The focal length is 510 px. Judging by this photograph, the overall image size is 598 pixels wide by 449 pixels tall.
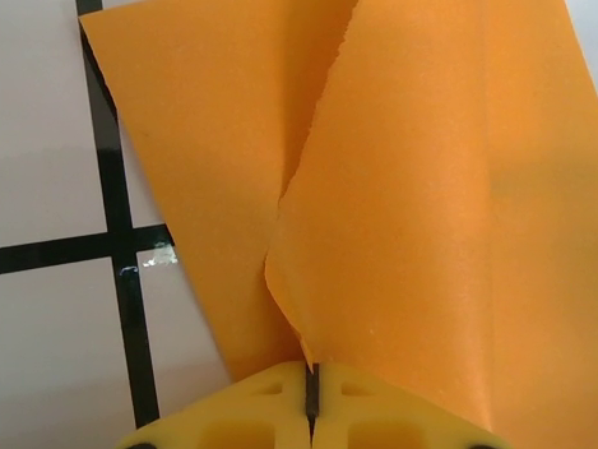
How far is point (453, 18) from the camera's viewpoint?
0.086 meters

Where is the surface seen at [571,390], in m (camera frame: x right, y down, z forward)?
(0.067, 0.041, 0.125)

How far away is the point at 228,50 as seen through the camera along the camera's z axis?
0.284 feet

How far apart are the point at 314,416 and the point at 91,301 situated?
3.9 centimetres

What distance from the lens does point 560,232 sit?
12.3cm

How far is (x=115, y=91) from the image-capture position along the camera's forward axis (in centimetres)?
8.1

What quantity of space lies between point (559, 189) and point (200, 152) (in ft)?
0.292

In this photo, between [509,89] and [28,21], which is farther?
[509,89]

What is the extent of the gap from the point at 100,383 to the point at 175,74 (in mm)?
52

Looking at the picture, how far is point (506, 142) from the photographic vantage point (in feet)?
0.379

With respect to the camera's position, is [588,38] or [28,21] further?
[588,38]

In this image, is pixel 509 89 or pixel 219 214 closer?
pixel 219 214

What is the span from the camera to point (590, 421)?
0.128m

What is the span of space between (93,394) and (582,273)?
114 millimetres

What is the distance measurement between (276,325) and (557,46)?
9.8 cm

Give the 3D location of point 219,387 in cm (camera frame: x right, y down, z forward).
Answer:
(-1.4, 2.9, 9.0)

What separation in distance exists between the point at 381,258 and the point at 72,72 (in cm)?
5.9

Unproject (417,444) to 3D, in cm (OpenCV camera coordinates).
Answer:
(1.6, 3.0, 7.0)

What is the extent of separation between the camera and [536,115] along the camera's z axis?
0.391 feet

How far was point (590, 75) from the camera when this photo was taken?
5.05 inches

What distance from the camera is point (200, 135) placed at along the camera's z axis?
0.085m
